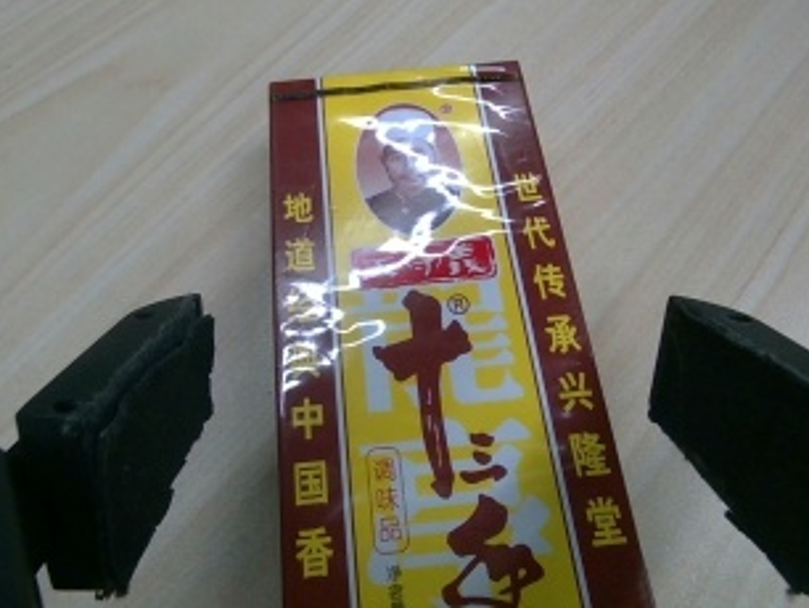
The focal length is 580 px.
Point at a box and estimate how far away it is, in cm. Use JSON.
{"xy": [456, 503], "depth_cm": 9.6}
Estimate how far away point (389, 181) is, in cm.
12.1
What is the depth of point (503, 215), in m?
0.12
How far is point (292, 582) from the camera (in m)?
0.09
